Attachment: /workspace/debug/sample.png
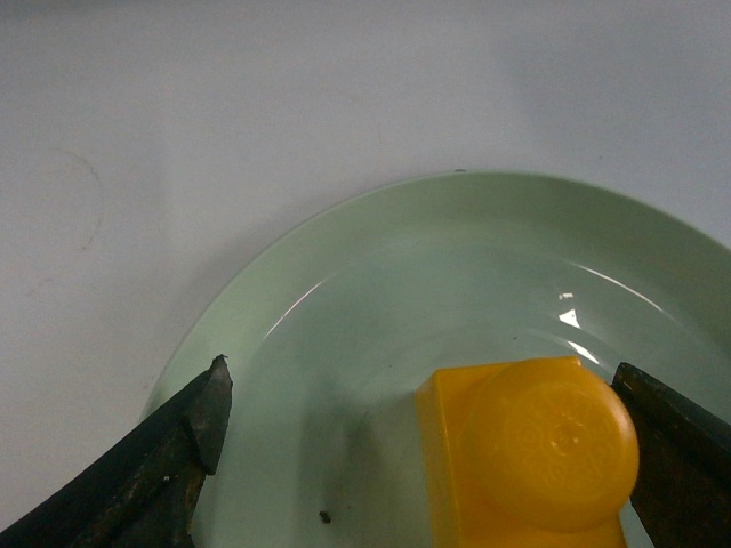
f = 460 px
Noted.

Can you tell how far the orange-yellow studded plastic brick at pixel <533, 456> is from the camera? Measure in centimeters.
~6.9 cm
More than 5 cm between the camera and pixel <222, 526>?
yes
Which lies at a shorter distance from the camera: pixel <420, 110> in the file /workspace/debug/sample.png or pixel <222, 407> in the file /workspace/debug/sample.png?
pixel <222, 407> in the file /workspace/debug/sample.png
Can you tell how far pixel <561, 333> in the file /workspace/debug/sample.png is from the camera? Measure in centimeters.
~13.7 cm
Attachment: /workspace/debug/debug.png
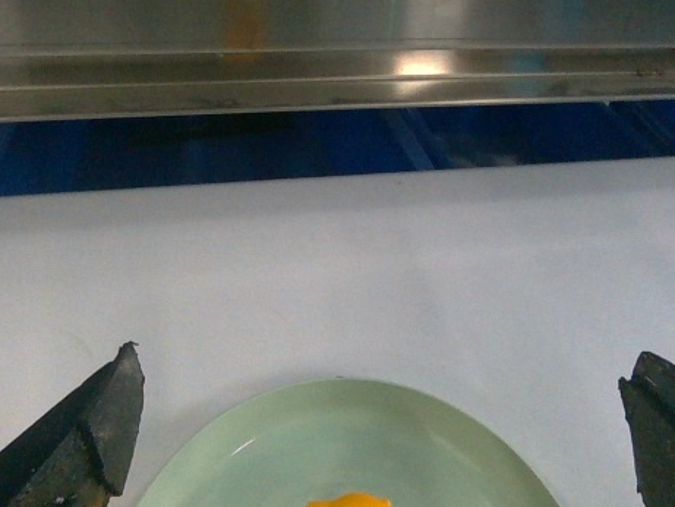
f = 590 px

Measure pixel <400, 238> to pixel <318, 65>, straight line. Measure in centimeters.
~11.9 cm
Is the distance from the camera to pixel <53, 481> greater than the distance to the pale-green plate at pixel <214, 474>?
no
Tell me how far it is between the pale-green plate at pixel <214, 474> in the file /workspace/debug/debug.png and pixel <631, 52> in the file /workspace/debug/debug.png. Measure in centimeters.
~30.2 cm
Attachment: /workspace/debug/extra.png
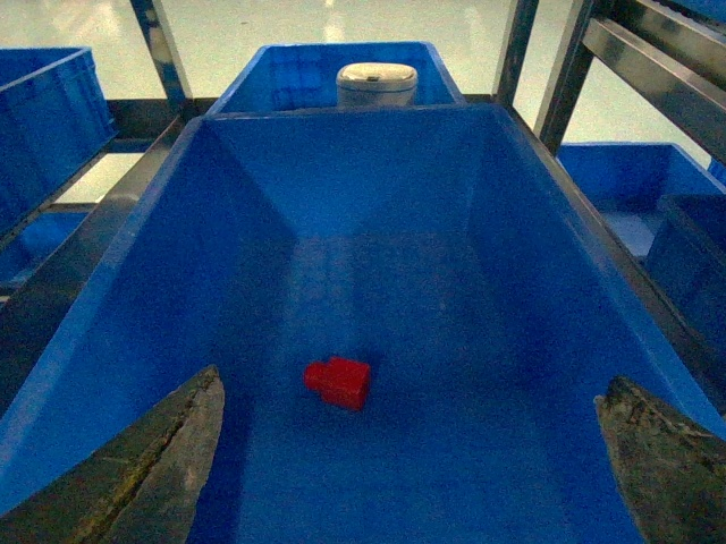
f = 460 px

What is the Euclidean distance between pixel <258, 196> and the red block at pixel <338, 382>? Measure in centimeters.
~28.5 cm
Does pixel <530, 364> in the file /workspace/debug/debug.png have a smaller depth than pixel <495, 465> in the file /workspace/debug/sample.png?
no
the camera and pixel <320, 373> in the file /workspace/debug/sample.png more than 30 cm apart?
no
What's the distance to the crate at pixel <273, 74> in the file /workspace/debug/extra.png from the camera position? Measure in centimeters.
~89.0 cm
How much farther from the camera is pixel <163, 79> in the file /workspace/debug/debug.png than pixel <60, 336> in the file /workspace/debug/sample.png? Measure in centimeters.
14.2 cm
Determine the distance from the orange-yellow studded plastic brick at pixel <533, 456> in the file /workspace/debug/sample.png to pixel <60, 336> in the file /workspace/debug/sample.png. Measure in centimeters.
~13.9 cm
